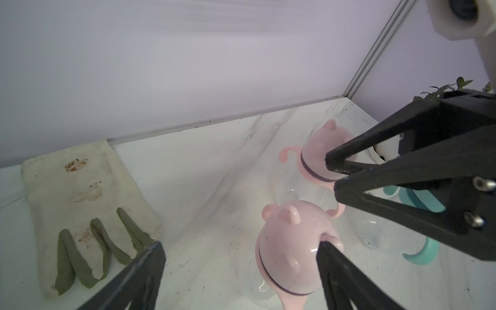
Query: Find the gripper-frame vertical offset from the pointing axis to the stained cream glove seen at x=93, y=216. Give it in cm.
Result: 12.2 down
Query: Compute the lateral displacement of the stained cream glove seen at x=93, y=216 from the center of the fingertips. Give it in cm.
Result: 23.8 left
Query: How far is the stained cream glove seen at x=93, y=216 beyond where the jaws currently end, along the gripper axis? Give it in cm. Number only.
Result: 14.1
